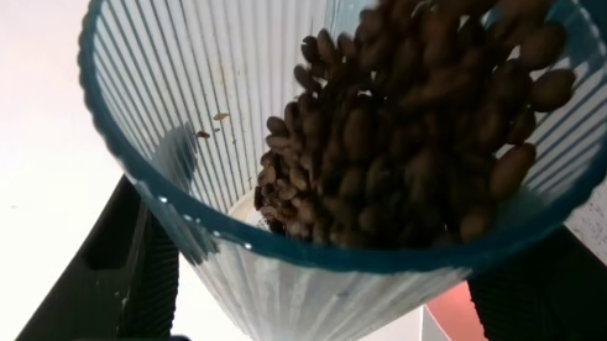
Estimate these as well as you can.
Question: From where this photo was taken, how far away is the surface at (502, 316) (millimeters)?
Answer: 92

Question: From where this photo was taken, how far away is the surface at (97, 257) (millimeters)?
Answer: 77

Question: From where this photo was taken, how far away is the surface at (16, 262) (millimeters)?
Answer: 385

Question: From where this photo was taken, how far away is the surface at (38, 137) (millimeters)?
Answer: 314

Question: From where this photo was taken, how far away is the surface at (77, 218) (millimeters)?
Answer: 369

Question: From where this photo was taken, how far away is the surface at (5, 213) (millimeters)?
Answer: 348

